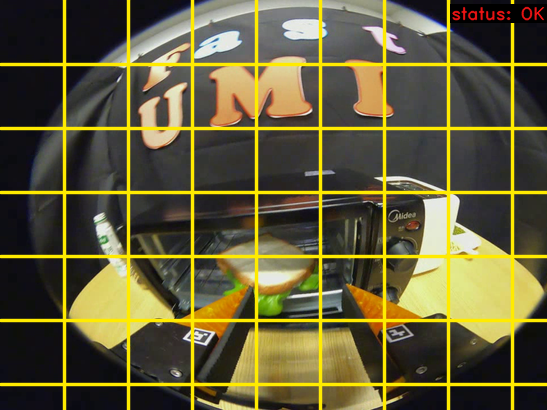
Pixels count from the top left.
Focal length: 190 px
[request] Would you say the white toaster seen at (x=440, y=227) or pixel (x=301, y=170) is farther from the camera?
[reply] pixel (x=301, y=170)
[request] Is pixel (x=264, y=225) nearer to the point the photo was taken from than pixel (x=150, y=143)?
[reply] Yes
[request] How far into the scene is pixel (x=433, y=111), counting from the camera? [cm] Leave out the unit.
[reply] 43.5
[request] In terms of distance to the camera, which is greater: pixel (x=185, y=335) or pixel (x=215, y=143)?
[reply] pixel (x=215, y=143)
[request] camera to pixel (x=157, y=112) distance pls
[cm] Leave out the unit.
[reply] 55.9
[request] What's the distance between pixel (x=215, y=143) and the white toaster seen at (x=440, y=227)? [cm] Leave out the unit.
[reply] 64.9
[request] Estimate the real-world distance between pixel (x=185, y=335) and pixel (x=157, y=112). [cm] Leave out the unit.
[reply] 83.3
